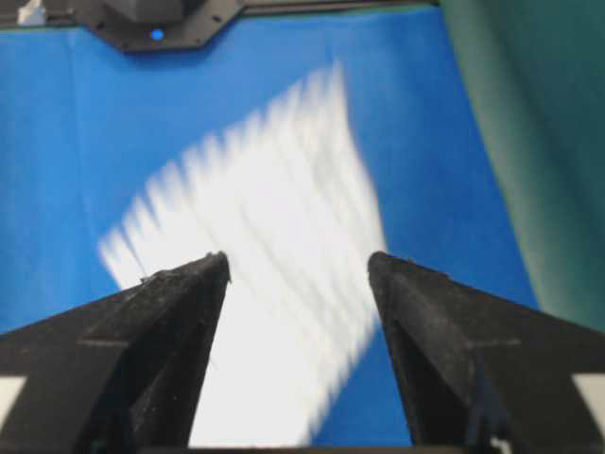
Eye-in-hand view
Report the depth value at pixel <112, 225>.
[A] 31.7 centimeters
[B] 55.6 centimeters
[B]
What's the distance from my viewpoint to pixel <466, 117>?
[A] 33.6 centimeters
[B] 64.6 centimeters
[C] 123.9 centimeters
[B]
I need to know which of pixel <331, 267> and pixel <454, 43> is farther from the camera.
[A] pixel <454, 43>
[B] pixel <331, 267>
[A]
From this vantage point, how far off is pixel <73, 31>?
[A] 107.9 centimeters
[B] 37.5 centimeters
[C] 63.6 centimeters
[C]
